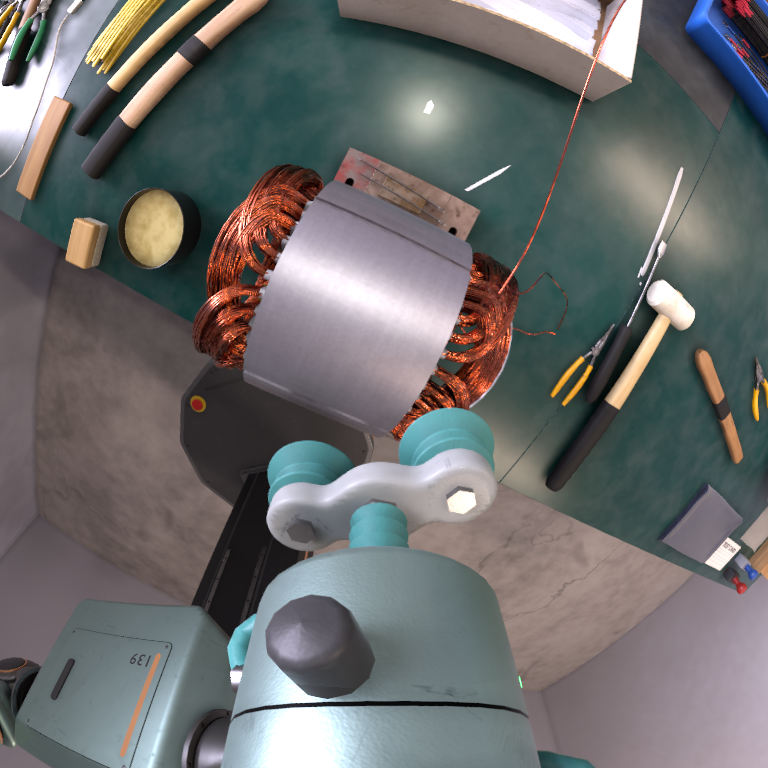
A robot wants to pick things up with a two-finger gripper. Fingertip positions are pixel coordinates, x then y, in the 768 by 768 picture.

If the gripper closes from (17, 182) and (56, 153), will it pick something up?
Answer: No

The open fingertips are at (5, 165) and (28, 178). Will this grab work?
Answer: No

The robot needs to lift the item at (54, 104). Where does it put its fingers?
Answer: [[28, 149], [53, 165]]

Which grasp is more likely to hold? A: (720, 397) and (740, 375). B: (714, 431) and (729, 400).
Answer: B

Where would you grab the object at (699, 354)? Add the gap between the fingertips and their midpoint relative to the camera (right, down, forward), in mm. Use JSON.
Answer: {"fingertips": [[710, 422], [729, 399]], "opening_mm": 51, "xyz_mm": [503, 40, 426]}

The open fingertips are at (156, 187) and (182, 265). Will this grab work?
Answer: Yes

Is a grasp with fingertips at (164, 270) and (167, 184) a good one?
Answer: Yes

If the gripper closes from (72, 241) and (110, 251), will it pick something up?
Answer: Yes

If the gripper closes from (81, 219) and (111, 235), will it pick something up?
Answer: Yes

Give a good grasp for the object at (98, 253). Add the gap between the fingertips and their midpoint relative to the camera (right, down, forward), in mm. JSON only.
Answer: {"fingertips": [[82, 274], [101, 206]], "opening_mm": 82, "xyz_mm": [-328, -160, 327]}

